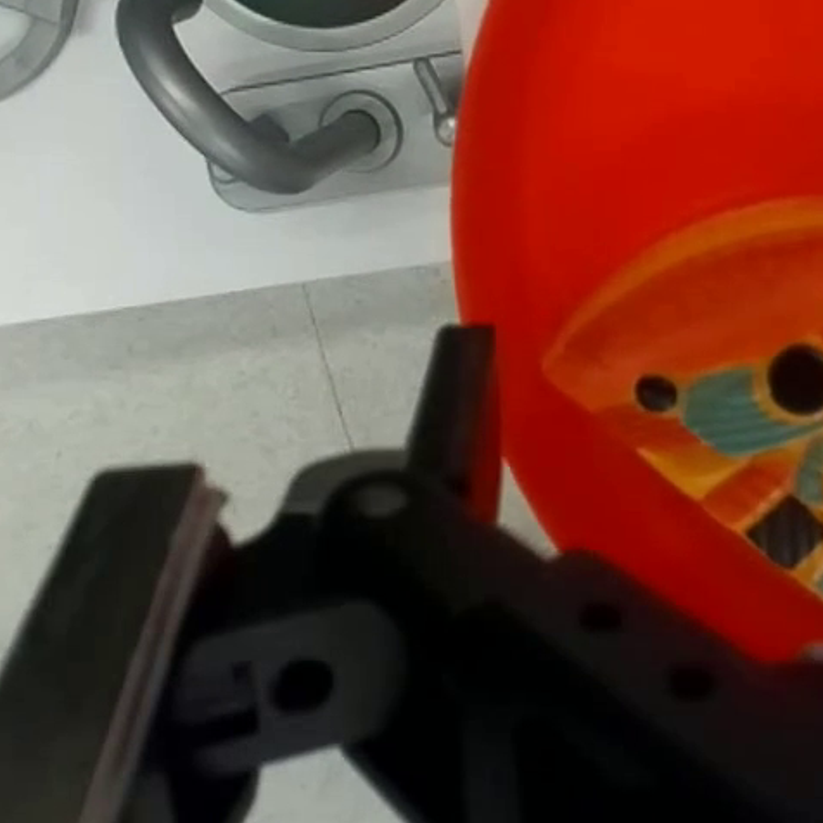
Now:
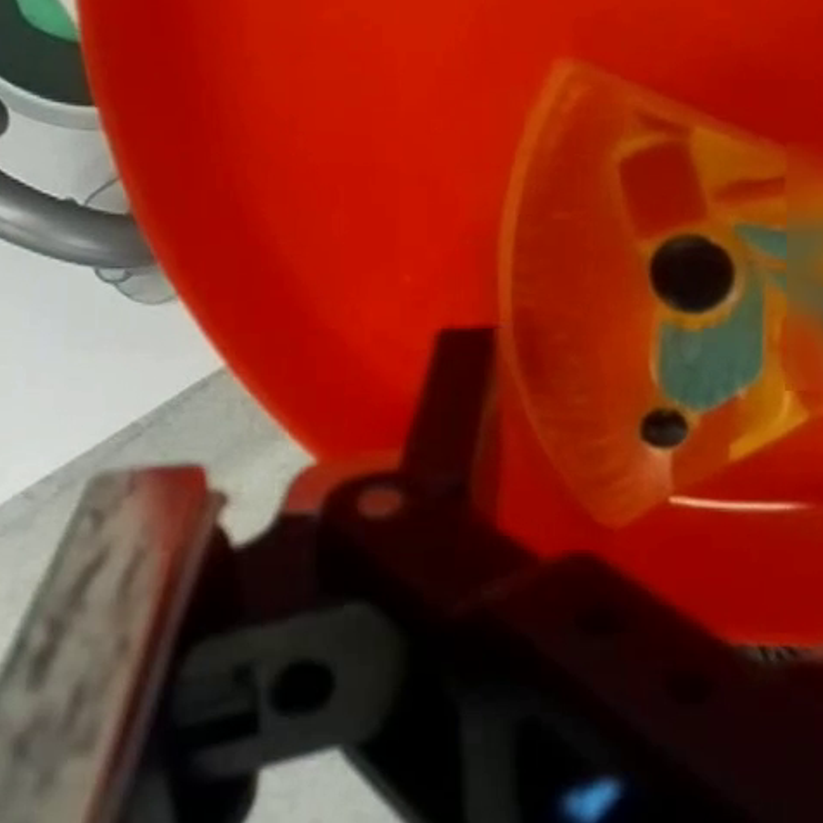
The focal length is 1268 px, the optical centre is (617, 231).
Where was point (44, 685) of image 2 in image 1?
on the gripper
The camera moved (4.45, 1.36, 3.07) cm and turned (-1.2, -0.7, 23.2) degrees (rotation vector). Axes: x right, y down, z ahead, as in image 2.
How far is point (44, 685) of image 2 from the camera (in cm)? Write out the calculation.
Same point in image 1: it moves with the camera, so can't triangulate
Depth: about 9.0 cm
